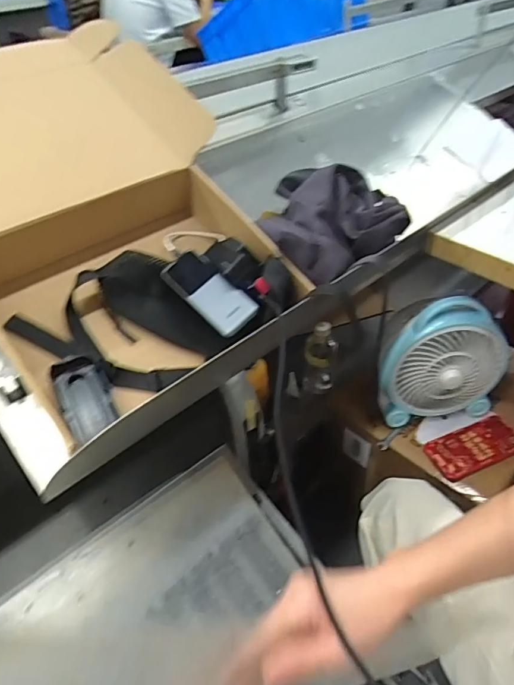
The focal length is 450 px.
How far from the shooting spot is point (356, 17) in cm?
167.0

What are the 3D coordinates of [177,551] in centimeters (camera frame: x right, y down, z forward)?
(-10.0, 26.4, 58.8)

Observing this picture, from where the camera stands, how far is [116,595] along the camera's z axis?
0.551 meters

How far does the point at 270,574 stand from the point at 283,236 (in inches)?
17.08

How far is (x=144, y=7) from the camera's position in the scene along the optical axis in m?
2.243

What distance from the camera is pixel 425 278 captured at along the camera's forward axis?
135.5cm

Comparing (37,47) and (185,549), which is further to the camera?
(37,47)

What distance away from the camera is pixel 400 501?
0.616 metres

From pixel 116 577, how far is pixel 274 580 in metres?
0.195

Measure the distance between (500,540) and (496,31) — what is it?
1.720 meters

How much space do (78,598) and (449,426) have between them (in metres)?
0.661

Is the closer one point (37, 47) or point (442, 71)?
point (37, 47)

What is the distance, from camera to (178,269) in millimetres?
565

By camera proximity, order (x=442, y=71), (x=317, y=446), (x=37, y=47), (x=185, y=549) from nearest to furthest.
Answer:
(x=185, y=549) < (x=37, y=47) < (x=317, y=446) < (x=442, y=71)

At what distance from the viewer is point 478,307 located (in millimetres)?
707

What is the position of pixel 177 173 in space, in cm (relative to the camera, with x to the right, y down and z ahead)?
(-10.9, -23.3, 61.9)

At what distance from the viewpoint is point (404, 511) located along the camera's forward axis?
61.2 cm

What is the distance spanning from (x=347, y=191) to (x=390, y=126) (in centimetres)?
49.6

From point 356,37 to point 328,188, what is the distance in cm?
131.2

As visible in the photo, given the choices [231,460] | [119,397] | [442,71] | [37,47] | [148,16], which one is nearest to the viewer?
[119,397]

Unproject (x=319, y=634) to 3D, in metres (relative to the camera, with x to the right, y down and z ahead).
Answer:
(0.047, 0.217, 0.345)

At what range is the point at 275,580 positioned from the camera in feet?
1.942

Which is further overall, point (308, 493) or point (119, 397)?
point (308, 493)
